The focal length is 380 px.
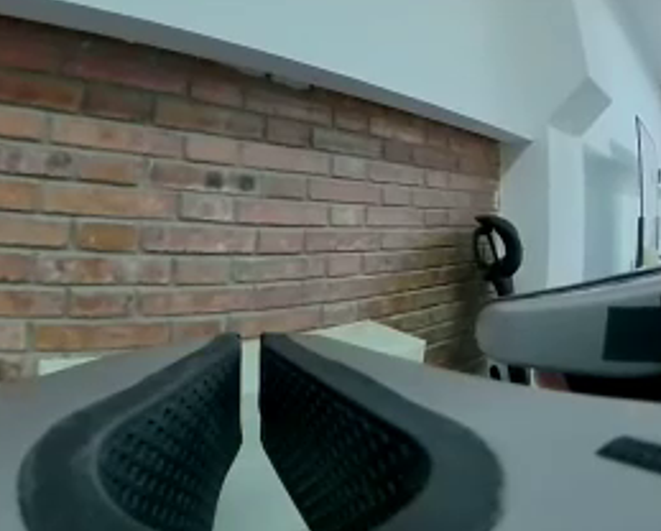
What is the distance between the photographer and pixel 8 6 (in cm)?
34.4

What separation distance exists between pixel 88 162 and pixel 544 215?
1406 mm

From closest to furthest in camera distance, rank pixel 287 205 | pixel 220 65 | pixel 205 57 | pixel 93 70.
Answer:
pixel 93 70
pixel 205 57
pixel 220 65
pixel 287 205

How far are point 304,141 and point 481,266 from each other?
0.68m

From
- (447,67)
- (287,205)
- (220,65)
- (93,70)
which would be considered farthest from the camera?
(447,67)

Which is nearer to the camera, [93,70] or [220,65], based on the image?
[93,70]

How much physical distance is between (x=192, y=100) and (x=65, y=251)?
36.1cm

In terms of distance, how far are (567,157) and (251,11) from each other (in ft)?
4.51

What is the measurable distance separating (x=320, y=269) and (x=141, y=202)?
0.44 metres

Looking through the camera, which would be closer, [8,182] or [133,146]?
[8,182]

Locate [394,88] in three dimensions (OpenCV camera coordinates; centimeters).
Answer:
(15.4, -38.3, 79.9)

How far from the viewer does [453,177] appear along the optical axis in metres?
1.23

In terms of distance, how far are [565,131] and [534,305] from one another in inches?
62.95

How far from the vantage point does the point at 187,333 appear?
723 millimetres

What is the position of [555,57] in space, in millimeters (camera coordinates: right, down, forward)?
(852, -686, 1204)

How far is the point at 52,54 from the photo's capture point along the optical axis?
0.46 meters

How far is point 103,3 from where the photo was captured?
39.1 centimetres

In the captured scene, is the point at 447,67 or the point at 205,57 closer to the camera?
the point at 205,57

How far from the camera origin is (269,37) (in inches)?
22.71

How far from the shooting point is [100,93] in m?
0.53

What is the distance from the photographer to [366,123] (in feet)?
3.10

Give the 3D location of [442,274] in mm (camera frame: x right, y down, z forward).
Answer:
(349, 35, 1242)

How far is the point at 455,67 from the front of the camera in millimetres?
951
